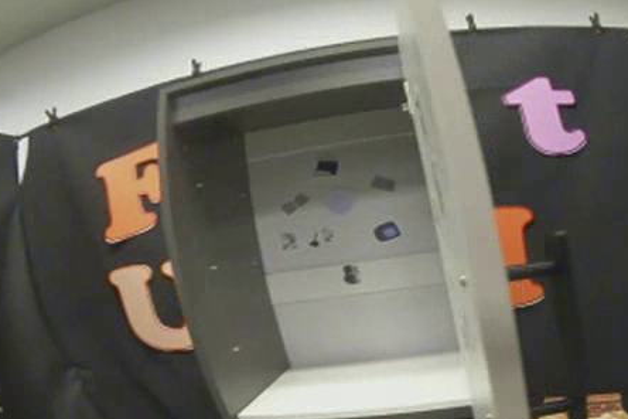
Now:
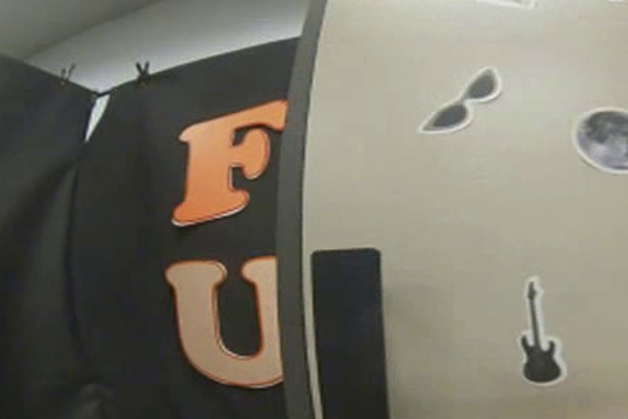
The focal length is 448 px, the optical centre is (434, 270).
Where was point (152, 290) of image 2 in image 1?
[101, 292]
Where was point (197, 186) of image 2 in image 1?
[117, 211]
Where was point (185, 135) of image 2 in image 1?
[100, 172]
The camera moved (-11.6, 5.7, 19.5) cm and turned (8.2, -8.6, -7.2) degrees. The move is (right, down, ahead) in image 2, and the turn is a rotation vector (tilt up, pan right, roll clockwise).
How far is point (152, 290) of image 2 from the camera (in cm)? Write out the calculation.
In image 1: (101, 292)
Lens distortion: too large to triangulate
Depth ≈ 73.0 cm
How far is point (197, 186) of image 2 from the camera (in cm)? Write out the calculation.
In image 1: (117, 211)
Lens distortion: too large to triangulate
Depth ≈ 70.9 cm
